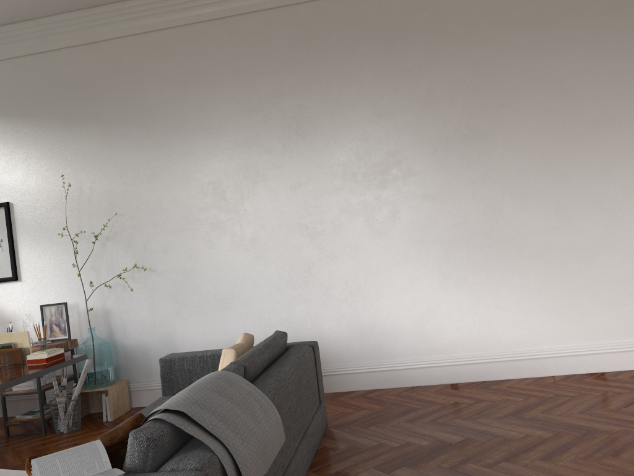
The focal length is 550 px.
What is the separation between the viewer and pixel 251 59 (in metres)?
5.23

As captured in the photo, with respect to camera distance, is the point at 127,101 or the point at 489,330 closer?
the point at 489,330

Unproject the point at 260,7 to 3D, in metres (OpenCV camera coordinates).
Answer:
(-0.54, -2.29, 5.19)

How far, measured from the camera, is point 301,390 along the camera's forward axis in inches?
136

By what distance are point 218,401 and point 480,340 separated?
322 cm

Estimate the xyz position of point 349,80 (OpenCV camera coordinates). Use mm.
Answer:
(301, -1566, 5088)

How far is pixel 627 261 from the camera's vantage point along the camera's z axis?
15.5ft

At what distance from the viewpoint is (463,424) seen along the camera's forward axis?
386cm

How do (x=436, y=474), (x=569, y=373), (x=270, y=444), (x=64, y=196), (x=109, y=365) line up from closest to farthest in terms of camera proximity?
1. (x=270, y=444)
2. (x=436, y=474)
3. (x=569, y=373)
4. (x=109, y=365)
5. (x=64, y=196)

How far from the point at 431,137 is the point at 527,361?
2175mm

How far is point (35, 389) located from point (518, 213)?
14.9ft

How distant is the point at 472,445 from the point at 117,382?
11.2 ft

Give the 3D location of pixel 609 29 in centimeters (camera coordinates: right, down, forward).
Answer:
(252, -190, 473)

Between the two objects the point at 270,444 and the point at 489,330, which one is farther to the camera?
the point at 489,330

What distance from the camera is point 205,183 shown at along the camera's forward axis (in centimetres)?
533

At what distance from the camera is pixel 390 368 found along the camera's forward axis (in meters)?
5.05

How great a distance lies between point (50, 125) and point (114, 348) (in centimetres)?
234

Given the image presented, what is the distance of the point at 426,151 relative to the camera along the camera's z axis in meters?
4.99

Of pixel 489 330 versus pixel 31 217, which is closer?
pixel 489 330

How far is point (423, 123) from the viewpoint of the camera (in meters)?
4.99

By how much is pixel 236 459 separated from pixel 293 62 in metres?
4.01

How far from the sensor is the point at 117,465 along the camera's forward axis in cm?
205

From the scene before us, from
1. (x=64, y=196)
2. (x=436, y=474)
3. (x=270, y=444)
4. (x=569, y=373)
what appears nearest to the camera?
(x=270, y=444)
